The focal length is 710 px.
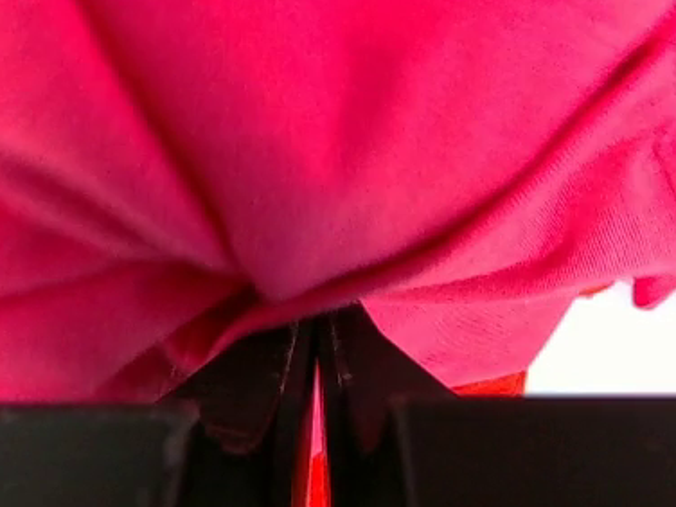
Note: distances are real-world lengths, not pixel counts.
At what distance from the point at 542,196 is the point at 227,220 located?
5.5 centimetres

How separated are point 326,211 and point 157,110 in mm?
30

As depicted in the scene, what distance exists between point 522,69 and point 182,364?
0.07 metres

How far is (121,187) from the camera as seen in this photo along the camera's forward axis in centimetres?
10.1

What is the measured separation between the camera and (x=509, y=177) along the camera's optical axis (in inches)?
4.80

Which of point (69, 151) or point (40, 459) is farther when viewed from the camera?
point (69, 151)

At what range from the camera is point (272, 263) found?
11.5 centimetres

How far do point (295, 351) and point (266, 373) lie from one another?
1.1 centimetres

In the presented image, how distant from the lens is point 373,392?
8.5cm

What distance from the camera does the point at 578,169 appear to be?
0.417 ft

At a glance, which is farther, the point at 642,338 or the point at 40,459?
the point at 642,338

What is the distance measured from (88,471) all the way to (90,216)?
0.08 meters

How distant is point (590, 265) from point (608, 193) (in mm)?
14

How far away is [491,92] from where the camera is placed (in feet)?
0.36

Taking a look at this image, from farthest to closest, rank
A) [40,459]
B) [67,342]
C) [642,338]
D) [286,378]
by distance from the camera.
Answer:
[642,338], [67,342], [286,378], [40,459]

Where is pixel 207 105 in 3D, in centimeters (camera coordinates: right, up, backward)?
(-1.9, 2.1, -10.0)

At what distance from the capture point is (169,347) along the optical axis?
123mm

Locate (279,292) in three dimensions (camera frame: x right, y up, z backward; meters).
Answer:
(-0.010, -0.006, -0.117)

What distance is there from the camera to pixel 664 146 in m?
0.13

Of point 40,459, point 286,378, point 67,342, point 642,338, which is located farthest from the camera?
point 642,338

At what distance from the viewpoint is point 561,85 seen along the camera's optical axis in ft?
0.37

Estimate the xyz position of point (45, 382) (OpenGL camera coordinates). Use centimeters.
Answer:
(-4.7, -2.1, -11.4)

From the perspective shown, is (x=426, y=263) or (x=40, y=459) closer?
(x=40, y=459)
